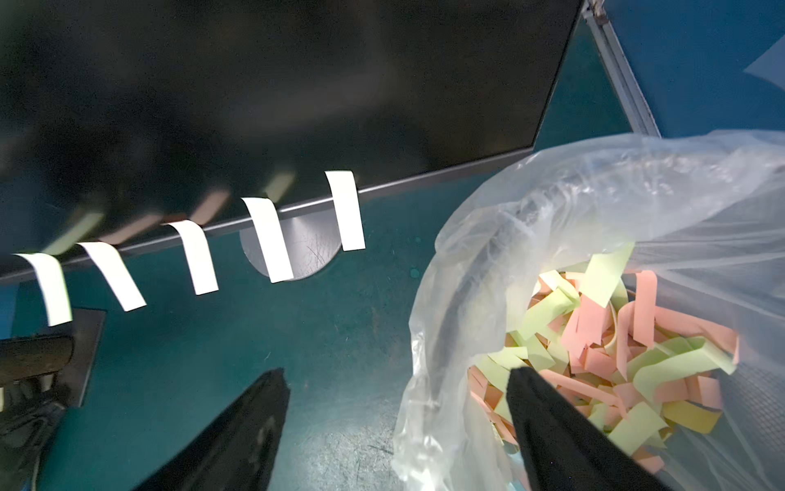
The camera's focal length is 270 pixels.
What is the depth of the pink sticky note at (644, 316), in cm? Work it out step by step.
Actual span ≈ 6.3 cm
Opposite edges: (643, 344), (646, 270)
Apparent span = √((646 − 643)² + (344 − 270)²) = 74 px
Distance = focal length × actual span / apparent span = 270 × 6.3 / 74 = 23.0 cm
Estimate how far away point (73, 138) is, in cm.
15.4
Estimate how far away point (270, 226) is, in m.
0.232
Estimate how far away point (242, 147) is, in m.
0.175
